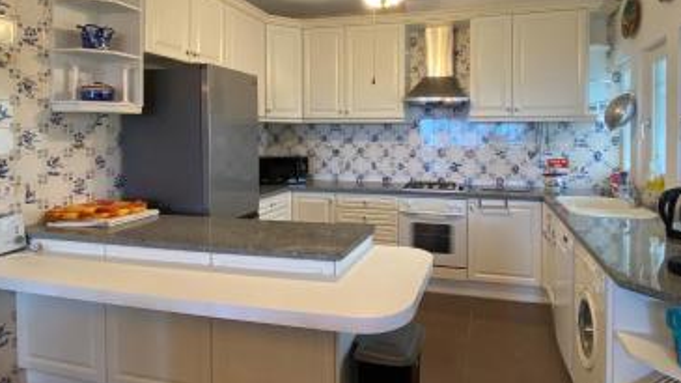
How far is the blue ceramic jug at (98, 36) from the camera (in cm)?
219.7
